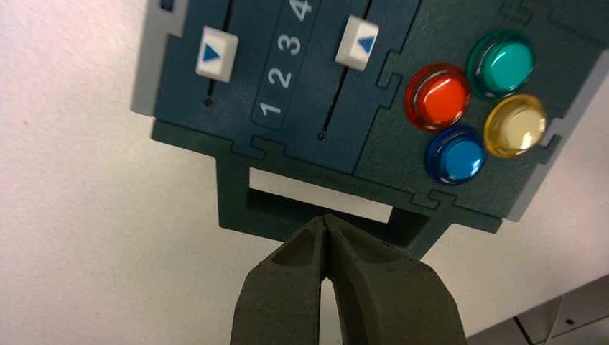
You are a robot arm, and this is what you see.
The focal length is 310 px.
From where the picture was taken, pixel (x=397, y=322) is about 6.9 centimetres away.
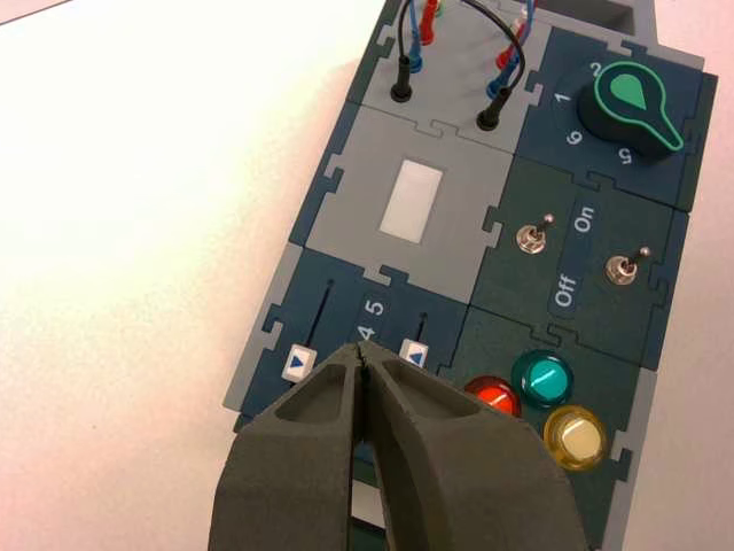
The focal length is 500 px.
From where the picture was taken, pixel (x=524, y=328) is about 28.6 centimetres away.
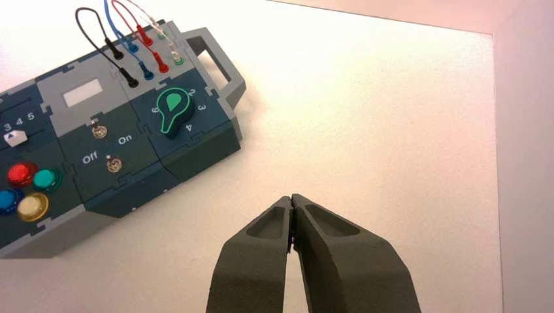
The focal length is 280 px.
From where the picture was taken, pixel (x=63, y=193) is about 32.8 centimetres away.
